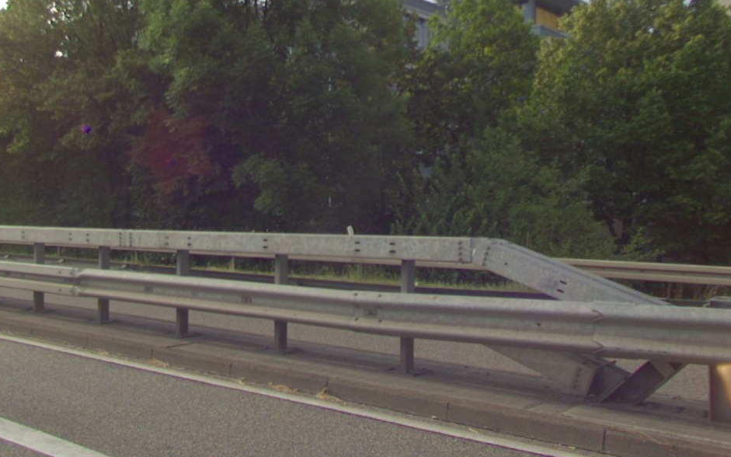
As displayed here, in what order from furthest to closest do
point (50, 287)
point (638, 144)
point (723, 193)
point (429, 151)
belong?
point (429, 151) → point (638, 144) → point (723, 193) → point (50, 287)

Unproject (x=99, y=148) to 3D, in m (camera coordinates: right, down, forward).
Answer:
(-9.31, -2.72, 26.13)

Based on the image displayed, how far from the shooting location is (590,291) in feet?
17.6

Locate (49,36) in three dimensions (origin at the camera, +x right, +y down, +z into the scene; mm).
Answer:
(-10608, -6264, 24637)

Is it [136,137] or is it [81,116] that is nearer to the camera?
[136,137]

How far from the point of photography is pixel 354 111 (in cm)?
2185

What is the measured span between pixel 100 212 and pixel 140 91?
7.70m

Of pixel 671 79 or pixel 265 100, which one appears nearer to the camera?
pixel 265 100

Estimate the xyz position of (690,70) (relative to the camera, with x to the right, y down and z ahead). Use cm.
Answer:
(920, -445, 2359)

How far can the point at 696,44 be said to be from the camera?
2351cm

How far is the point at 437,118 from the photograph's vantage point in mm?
32536

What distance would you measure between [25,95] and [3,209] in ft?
25.5

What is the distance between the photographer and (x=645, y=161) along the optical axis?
27.0 metres

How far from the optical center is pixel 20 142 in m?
26.0

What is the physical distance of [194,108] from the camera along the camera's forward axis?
21.0 metres

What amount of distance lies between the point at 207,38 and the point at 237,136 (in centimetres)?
645

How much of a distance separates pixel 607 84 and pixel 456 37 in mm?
7638

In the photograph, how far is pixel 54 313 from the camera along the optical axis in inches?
369

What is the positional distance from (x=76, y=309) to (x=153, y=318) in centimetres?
106

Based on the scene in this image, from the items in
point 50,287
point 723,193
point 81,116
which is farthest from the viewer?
point 81,116

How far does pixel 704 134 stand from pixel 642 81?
2.40 meters

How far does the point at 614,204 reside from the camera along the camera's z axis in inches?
987
